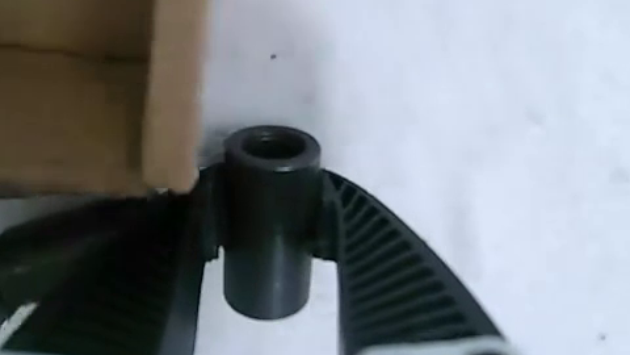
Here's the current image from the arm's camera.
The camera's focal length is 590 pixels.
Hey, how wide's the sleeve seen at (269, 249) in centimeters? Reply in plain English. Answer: I'd say 1.9 centimeters.
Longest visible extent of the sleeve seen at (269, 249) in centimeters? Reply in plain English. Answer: Approximately 4.2 centimeters.
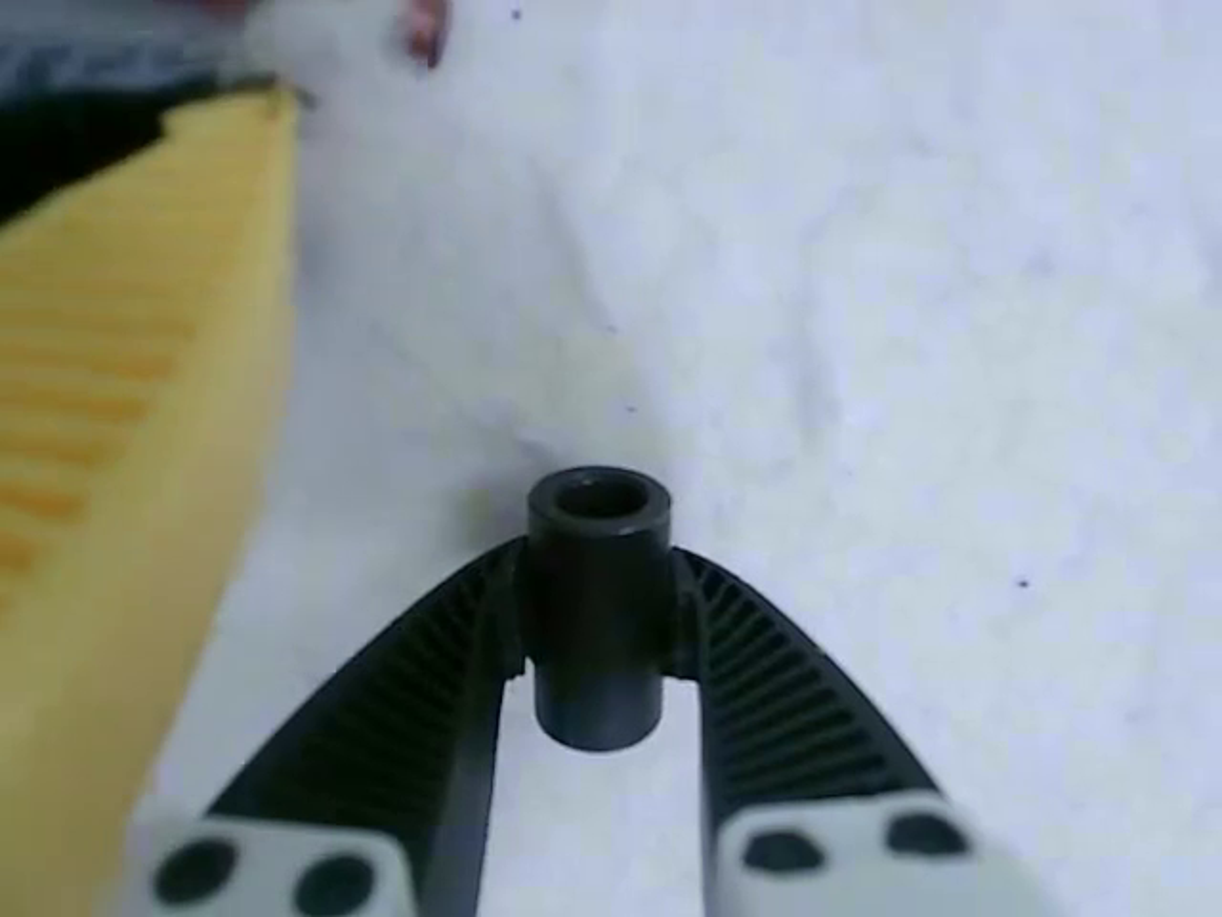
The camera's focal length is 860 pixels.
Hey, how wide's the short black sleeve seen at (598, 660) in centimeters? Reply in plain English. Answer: I'd say 2.1 centimeters.
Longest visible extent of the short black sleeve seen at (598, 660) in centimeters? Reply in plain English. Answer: Approximately 4.2 centimeters.
